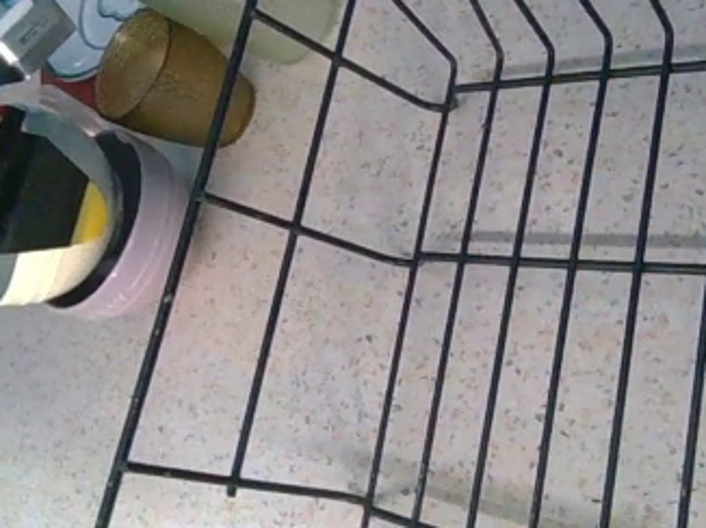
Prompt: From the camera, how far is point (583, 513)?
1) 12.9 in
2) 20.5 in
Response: 1

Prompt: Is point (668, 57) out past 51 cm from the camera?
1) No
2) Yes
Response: 1

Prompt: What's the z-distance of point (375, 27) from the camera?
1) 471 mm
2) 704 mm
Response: 1

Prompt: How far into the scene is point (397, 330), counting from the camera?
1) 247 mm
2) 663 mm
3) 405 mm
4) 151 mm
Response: 3

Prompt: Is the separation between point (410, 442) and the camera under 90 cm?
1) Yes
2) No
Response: 1

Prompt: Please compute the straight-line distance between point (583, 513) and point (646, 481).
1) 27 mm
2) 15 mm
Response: 1

